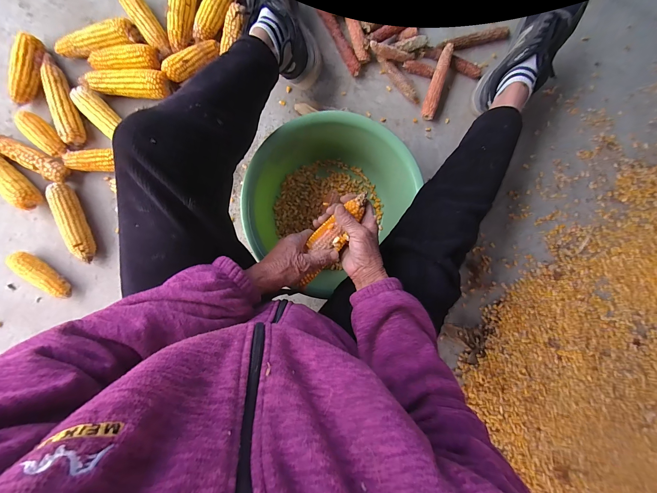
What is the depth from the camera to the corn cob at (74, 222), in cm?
60.4
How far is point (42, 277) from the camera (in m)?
0.580
